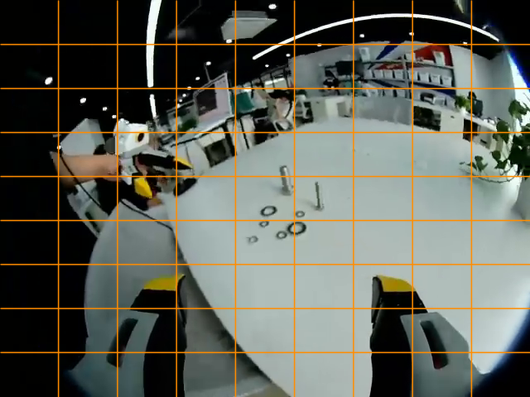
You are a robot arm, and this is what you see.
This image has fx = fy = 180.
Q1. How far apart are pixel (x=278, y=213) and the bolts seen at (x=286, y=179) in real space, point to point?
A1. 7.9 cm

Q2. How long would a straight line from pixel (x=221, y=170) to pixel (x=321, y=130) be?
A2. 42.1 cm

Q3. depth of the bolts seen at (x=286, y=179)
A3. 36.0 cm

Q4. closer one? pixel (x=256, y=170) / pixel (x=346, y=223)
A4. pixel (x=346, y=223)

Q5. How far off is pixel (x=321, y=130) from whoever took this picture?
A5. 64.7 cm

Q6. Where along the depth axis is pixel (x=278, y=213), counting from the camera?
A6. 32.4 cm

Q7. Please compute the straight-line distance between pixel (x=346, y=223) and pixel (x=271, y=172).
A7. 24.4 cm

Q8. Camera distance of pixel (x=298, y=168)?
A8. 43.6 cm

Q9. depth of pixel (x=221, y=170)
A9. 51.3 cm

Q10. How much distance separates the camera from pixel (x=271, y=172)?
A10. 44.8 cm

